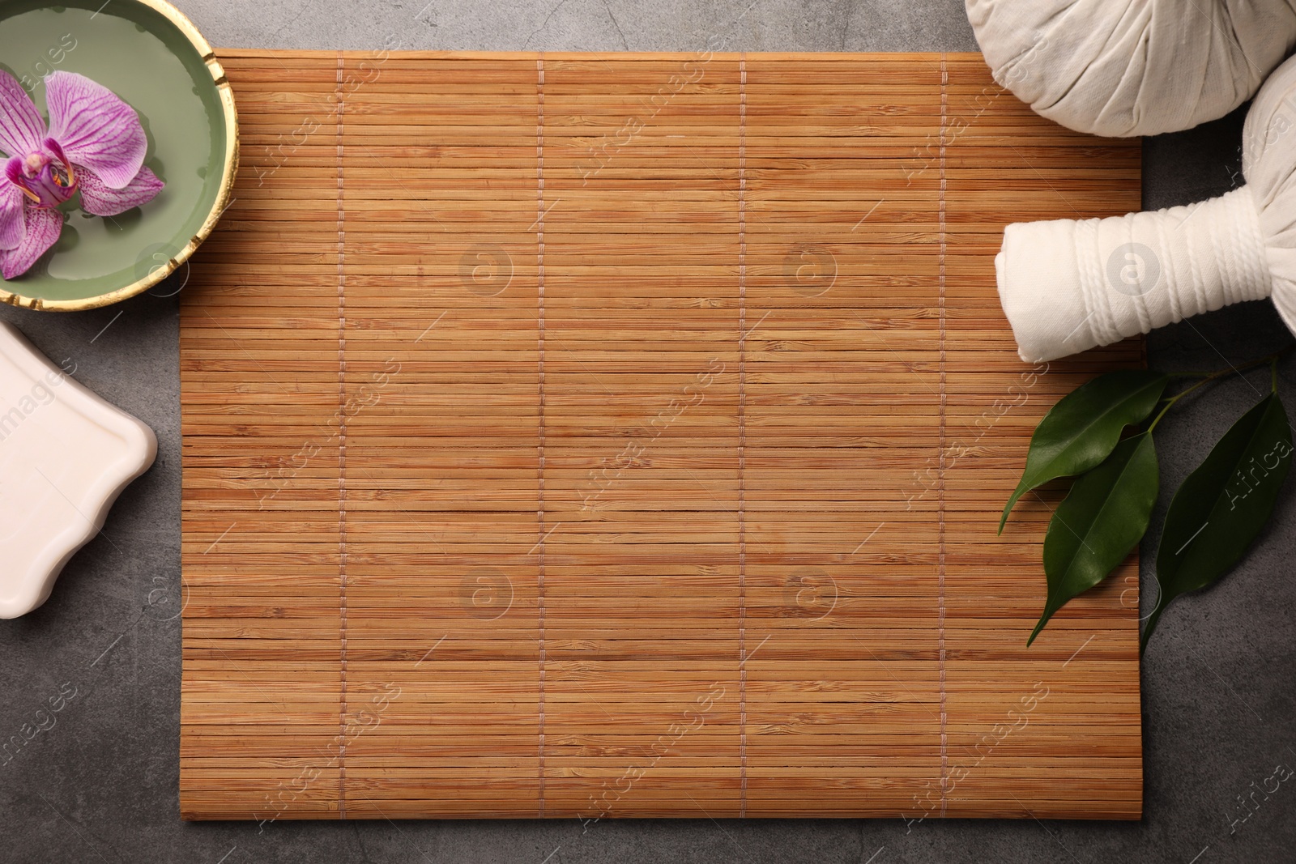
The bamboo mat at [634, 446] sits 28.8 cm from the camera.
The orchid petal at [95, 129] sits 26.8 cm from the camera.
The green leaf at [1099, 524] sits 28.3 cm from the camera.
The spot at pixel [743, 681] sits 28.9 cm from the camera.
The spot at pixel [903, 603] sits 29.0 cm from the camera.
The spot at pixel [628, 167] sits 28.6 cm from the camera.
